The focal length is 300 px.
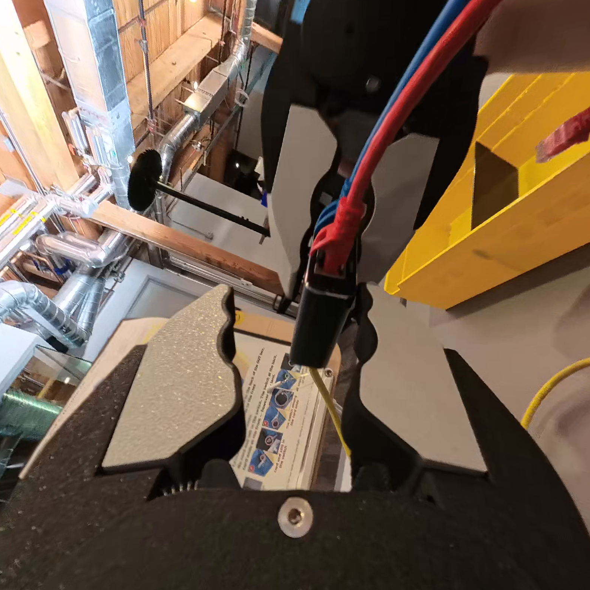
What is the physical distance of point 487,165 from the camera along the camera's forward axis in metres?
0.414

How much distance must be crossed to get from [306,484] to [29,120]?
3069 millimetres

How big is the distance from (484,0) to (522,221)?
27.8 cm

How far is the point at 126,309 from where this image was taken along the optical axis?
395.4cm

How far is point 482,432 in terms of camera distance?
0.066m

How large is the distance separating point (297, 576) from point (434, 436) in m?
0.039

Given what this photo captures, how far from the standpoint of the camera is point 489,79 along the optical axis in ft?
2.304

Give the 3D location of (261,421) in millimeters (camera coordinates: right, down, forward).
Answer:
(-47, 178, 416)

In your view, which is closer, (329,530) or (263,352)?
(329,530)

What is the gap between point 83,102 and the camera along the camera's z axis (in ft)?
8.264

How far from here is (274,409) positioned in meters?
0.423

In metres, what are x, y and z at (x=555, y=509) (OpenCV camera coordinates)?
(0.047, 0.039, 0.052)

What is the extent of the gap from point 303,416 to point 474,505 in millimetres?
382

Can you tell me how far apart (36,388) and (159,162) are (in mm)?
3252

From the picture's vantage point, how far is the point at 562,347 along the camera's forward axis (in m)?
0.279

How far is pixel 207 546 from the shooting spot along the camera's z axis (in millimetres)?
45

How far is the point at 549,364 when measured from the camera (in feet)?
0.932

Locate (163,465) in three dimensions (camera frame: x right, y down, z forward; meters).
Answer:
(-0.026, 0.034, 0.060)

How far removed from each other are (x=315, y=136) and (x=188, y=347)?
0.370 feet

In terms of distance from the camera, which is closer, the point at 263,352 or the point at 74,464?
the point at 74,464
